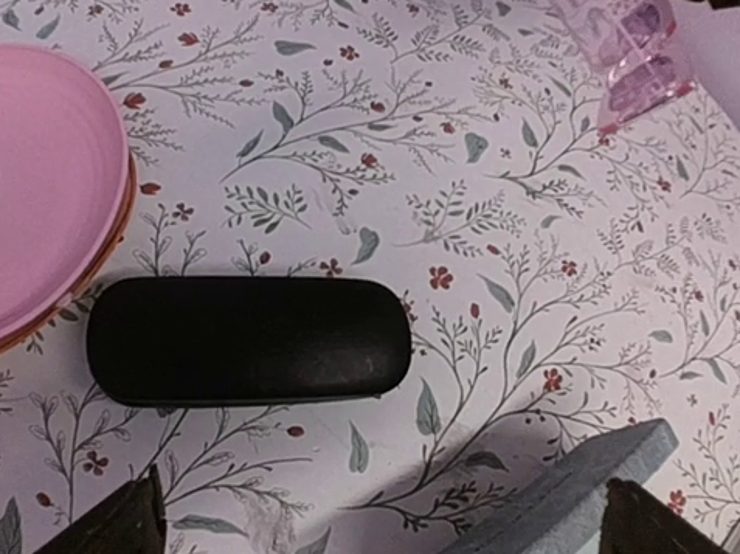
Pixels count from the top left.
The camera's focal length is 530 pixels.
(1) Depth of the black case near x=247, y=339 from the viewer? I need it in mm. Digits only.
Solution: 234
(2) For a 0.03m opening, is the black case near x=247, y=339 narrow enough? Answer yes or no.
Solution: No.
